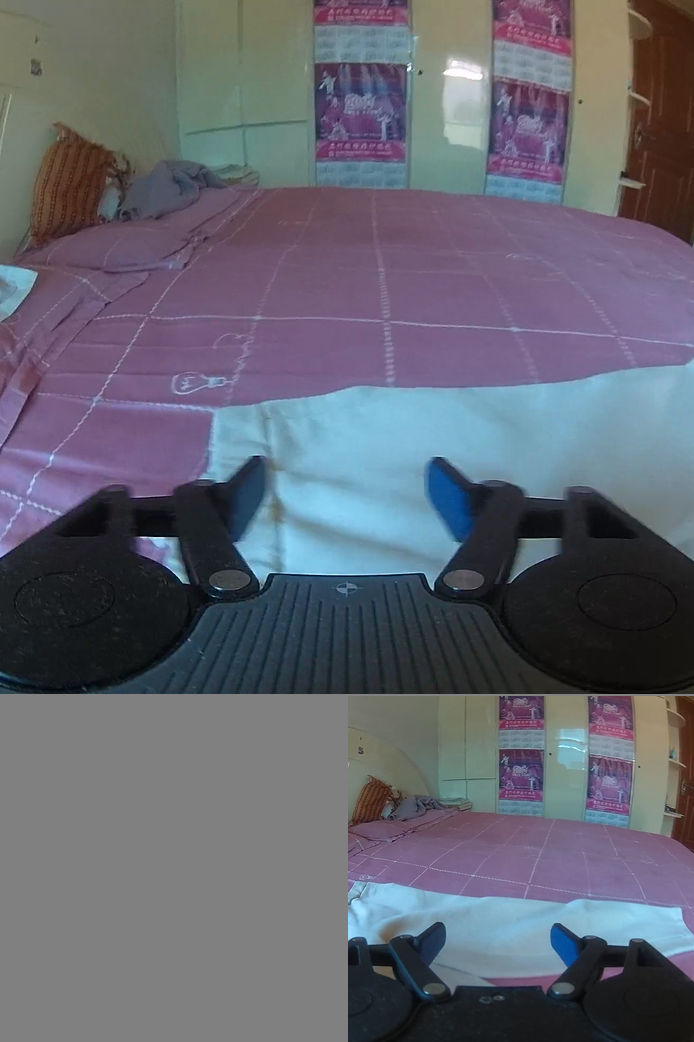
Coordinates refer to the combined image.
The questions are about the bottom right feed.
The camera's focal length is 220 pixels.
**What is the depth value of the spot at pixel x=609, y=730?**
140.5cm from the camera.

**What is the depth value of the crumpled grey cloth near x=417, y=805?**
120.3cm from the camera.

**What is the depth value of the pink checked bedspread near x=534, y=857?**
68.4cm from the camera.

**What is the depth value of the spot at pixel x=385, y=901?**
42.0cm from the camera.

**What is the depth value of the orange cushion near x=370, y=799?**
98.6cm from the camera.

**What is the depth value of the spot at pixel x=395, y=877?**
55.4cm from the camera.

